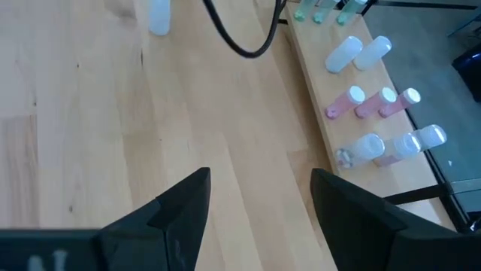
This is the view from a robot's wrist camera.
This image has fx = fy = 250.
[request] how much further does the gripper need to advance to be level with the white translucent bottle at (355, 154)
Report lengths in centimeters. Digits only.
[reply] 21.8
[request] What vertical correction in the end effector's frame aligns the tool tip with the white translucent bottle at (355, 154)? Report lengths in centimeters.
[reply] down by 9.3
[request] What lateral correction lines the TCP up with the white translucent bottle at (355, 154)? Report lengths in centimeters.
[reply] right by 15.0
